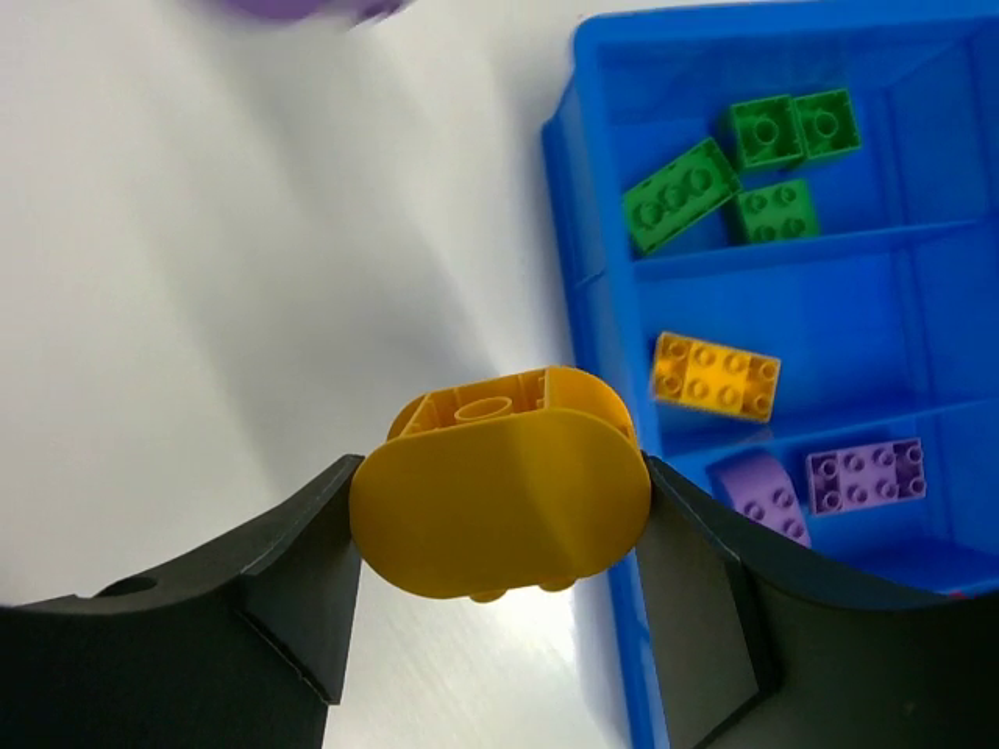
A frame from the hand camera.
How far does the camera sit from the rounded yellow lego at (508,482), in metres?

0.120

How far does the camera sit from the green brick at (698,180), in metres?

0.309

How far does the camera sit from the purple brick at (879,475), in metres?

0.308

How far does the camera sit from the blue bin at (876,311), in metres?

0.330

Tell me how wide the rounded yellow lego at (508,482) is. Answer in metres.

0.060

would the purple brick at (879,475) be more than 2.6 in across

no

